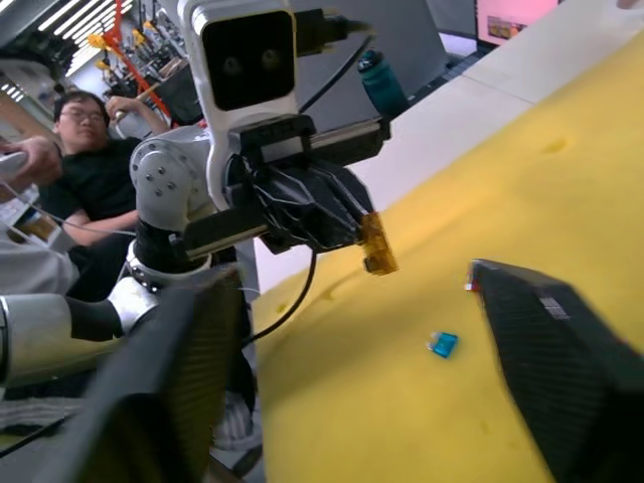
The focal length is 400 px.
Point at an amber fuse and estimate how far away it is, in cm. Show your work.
Location: (377, 246)
Edges: (362, 217), (384, 274)
Apparent size = √((384 - 362)² + (274 - 217)²) = 61 px
Real size ≈ 2.0 cm
Distance from the camera = focal length × real size / apparent size = 400 × 2.0 / 61 = 13.1 cm
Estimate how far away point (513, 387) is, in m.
0.09
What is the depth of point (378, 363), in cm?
31.0
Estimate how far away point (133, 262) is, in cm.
32.2
